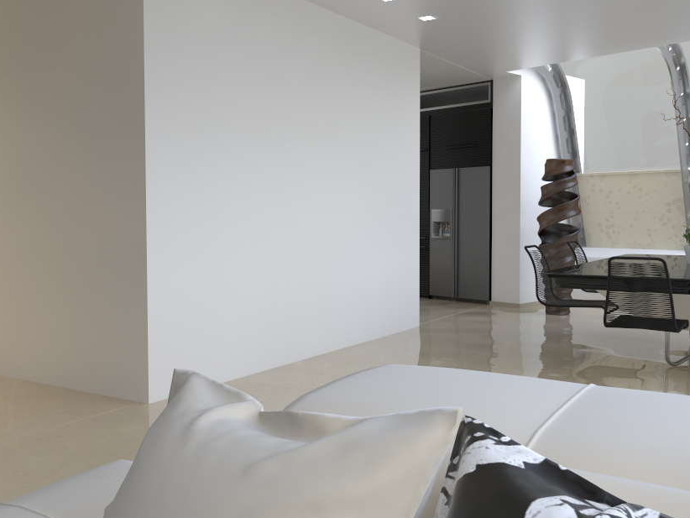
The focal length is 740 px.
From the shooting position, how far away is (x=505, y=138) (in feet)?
31.0

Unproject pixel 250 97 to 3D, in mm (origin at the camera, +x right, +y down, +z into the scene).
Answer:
(-689, -1175, 5397)

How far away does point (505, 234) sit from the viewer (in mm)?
9505

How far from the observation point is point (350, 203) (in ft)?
21.8

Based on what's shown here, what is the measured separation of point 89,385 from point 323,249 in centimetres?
223

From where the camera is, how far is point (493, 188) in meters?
9.60

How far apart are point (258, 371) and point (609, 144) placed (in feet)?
20.4

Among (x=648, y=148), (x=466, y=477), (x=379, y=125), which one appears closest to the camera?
(x=466, y=477)

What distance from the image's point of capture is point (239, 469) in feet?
2.86

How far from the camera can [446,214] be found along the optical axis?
1014 centimetres

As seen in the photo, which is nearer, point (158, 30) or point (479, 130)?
point (158, 30)

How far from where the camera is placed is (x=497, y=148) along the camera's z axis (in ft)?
31.3

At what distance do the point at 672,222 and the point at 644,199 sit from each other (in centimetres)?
44

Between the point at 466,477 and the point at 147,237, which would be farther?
the point at 147,237

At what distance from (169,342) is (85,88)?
68.6 inches

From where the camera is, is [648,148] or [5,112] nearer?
[5,112]

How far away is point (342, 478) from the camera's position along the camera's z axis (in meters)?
0.81

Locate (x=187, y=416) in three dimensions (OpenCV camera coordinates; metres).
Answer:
(-0.22, 0.22, 1.05)

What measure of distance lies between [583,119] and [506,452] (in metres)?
9.61

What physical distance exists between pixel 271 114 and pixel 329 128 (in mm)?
805

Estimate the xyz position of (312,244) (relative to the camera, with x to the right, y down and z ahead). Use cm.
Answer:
(-27, -12, 614)

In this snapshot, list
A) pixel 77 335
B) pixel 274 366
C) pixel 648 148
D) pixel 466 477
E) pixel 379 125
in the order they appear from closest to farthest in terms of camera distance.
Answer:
pixel 466 477, pixel 77 335, pixel 274 366, pixel 379 125, pixel 648 148

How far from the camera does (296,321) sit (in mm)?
5979
